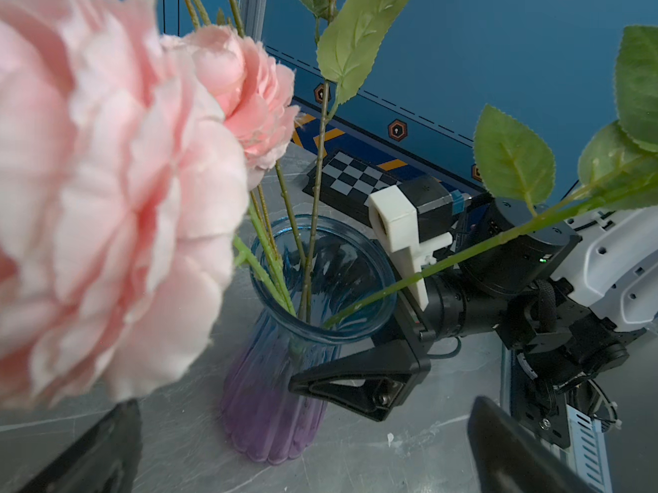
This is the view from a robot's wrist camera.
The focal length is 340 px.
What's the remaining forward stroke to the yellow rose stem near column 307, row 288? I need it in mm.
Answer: 149 millimeters
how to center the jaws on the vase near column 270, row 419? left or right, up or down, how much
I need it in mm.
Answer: 28 millimeters left and 176 millimeters down
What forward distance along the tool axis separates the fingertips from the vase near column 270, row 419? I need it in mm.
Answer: 123 millimeters
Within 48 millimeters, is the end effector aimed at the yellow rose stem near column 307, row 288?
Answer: no
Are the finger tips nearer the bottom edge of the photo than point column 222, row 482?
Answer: no
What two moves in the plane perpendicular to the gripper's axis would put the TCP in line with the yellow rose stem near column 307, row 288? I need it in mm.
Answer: 3 millimeters right and 69 millimeters down
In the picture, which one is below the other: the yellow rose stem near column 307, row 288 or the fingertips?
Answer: the fingertips
